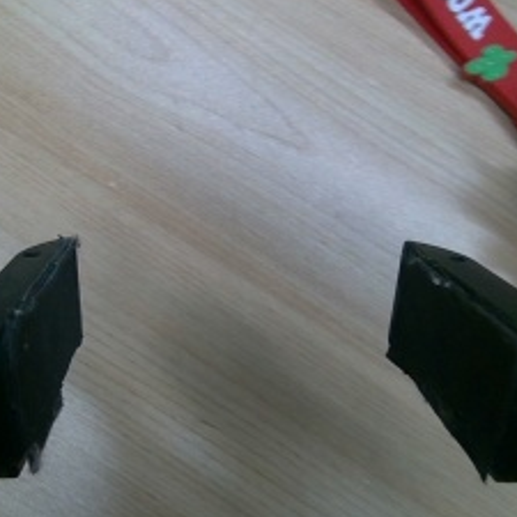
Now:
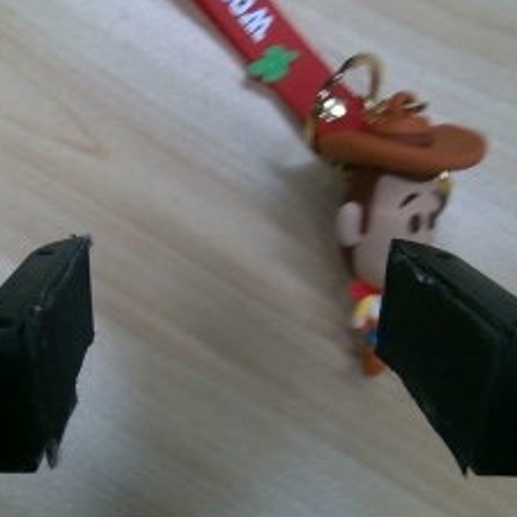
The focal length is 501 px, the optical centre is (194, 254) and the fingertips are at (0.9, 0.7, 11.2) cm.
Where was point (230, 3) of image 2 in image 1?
out of view
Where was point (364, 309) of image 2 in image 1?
out of view
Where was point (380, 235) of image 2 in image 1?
out of view
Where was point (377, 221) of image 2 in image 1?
out of view
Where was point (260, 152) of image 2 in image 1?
[474, 154]
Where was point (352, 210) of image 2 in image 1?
out of view
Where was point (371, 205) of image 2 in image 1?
out of view
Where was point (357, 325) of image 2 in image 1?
out of view
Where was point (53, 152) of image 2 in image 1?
[256, 145]
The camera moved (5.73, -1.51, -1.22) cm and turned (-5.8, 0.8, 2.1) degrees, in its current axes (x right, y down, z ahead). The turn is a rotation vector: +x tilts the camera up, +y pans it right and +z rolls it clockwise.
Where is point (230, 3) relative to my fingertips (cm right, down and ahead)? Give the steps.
In image 1: out of view, so can't triangulate
Depth ≈ 14.7 cm
Right of the camera = (x − centre x) × depth ÷ focal length = (230 − 194) × 14.7 ÷ 501 = 1.1 cm
Down from the camera = (y − centre y) × depth ÷ focal length = (3 − 254) × 14.7 ÷ 501 = -7.4 cm
From the fingertips = (right, down, depth) − fingertips = (1.1, -7.4, 14.7) − (0.9, 0.7, 11.2) = (0.2, -8.1, 3.5) cm
Is that point where the fingertips would close? no
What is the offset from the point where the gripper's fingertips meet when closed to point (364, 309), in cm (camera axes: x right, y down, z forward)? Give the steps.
In image 1: out of view, so can't triangulate
Depth ≈ 13.6 cm
Right of the camera = (x − centre x) × depth ÷ focal length = (364 − 194) × 13.6 ÷ 501 = 4.6 cm
Down from the camera = (y − centre y) × depth ÷ focal length = (309 − 254) × 13.6 ÷ 501 = 1.5 cm
From the fingertips = (right, down, depth) − fingertips = (4.6, 1.5, 13.6) − (0.9, 0.7, 11.2) = (3.7, 0.8, 2.4) cm
Is that point where the fingertips would close? no
